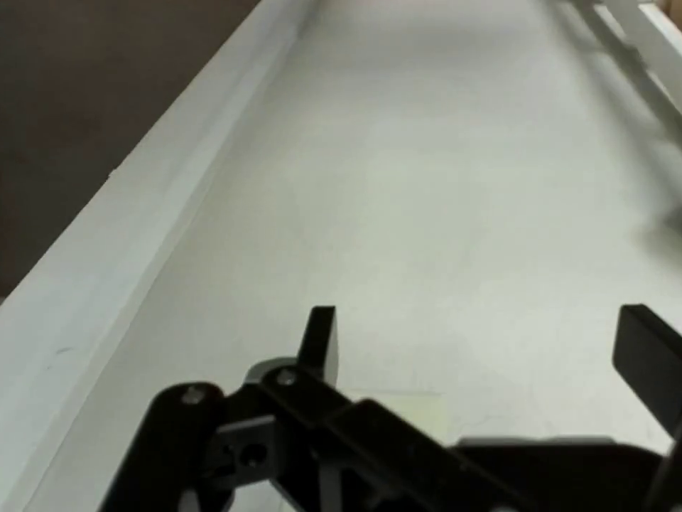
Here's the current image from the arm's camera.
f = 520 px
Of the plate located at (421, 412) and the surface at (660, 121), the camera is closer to the plate located at (421, 412).
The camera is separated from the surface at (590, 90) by 556 mm.
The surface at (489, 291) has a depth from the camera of 340 mm.
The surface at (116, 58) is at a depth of 1277 mm.
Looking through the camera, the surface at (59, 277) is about 371 mm away.
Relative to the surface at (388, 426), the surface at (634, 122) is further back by 408 mm.
